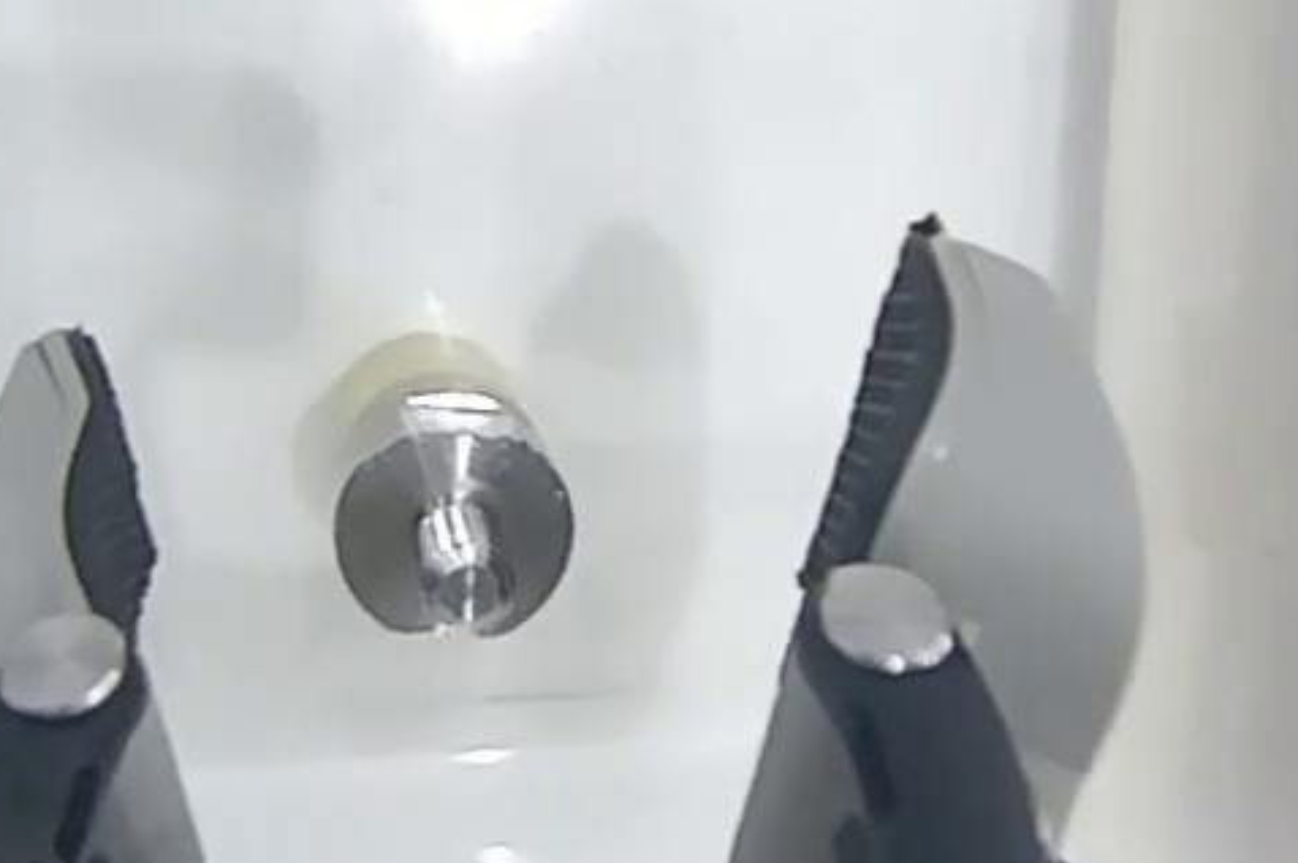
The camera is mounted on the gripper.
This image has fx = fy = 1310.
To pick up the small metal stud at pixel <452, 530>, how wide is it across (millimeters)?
25 mm
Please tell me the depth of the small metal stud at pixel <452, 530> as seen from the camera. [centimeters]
13.1 cm
